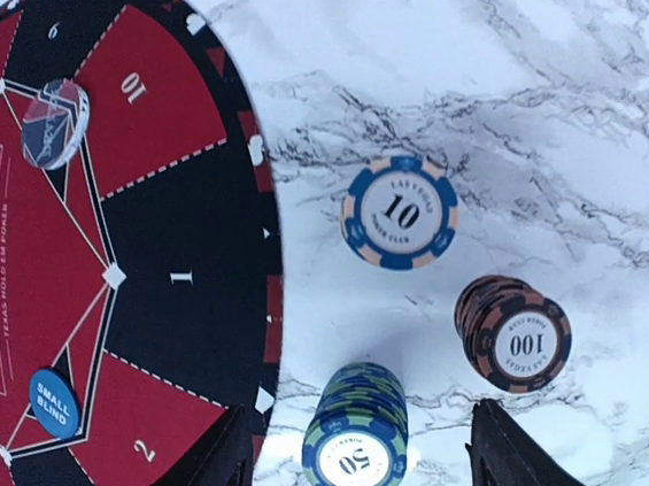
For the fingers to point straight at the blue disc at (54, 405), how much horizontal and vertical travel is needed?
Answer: Left by 0.196 m, then down by 0.098 m.
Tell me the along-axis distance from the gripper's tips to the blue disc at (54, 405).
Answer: 0.055 m.
